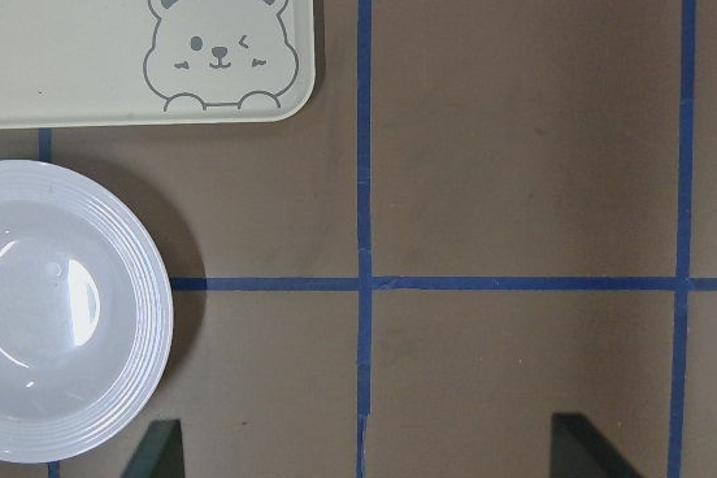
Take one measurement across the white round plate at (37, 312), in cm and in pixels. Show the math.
Physical size ≈ 22.2 cm
Edges: (36, 163), (36, 461)
Apparent size = 461 − 163 = 298 px
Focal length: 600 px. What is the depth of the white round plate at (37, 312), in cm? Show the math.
Depth = focal length × physical size ÷ apparent size = 600 × 22.2 ÷ 298 = 44.7 cm
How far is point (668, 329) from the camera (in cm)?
45.3
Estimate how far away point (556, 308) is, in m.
0.454
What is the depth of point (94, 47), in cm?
44.9
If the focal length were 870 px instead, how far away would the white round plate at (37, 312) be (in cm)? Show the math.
Depth = focal length × physical size ÷ apparent size = 870 × 22.2 ÷ 298 = 64.8 cm
